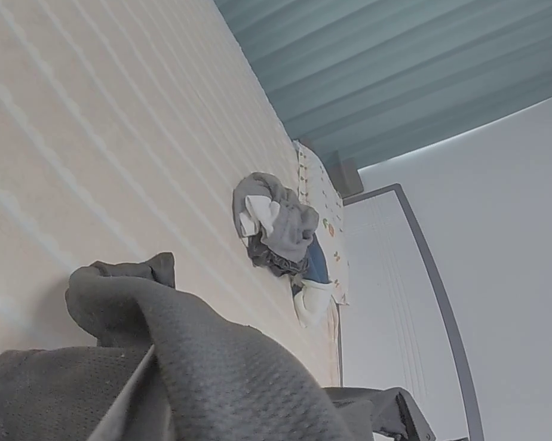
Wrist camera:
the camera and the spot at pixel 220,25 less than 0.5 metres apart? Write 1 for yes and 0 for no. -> 0
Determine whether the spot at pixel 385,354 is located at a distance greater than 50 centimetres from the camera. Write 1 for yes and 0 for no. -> 1
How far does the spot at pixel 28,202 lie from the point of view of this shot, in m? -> 0.231 metres
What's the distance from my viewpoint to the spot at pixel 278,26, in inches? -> 58.6 inches
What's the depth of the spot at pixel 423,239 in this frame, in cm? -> 141.2 centimetres
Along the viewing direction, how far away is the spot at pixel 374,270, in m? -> 1.395 metres
